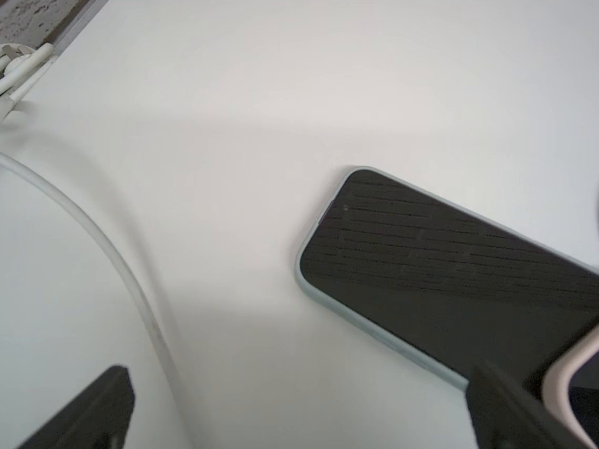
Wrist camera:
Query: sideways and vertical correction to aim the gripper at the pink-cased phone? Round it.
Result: 9 cm to the right, 4 cm down
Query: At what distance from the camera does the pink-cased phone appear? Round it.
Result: around 13 cm
